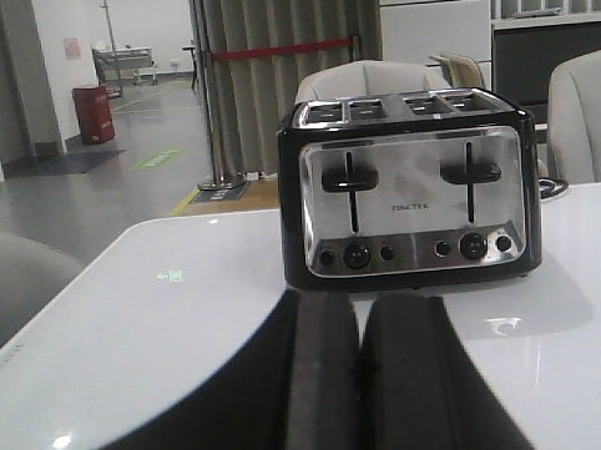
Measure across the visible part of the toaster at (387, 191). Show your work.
Real span ≈ 25.0 cm
Edge pixels: (280, 199), (536, 180)
Span in the image = √((536 - 280)² + (199 - 180)²) = 257 px
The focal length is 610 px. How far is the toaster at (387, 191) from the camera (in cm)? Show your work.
Distance from the camera = focal length × real span / span in the image = 610 × 25.0 / 257 = 59.3 cm
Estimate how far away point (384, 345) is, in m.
0.098
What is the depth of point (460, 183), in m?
0.581
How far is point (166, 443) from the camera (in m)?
0.070
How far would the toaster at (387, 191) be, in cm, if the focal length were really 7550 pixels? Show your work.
Distance from the camera = focal length × real span / span in the image = 7550 × 25.0 / 257 = 734.4 cm
